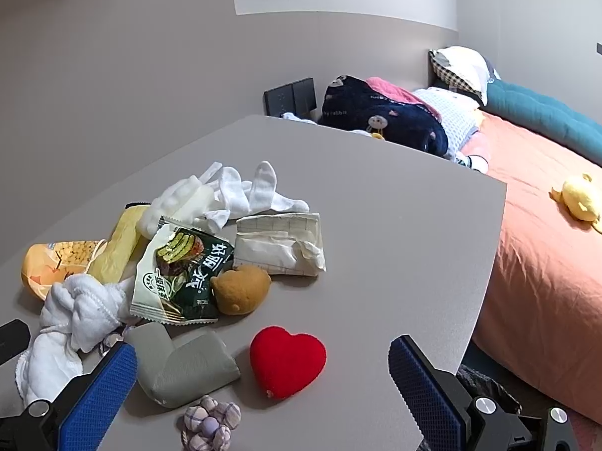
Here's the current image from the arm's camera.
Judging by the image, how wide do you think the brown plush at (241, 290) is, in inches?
My estimate is 1.7in.

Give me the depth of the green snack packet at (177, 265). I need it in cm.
Roughly 24.3cm from the viewpoint.

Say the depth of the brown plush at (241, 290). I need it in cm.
Its depth is about 21.5cm.

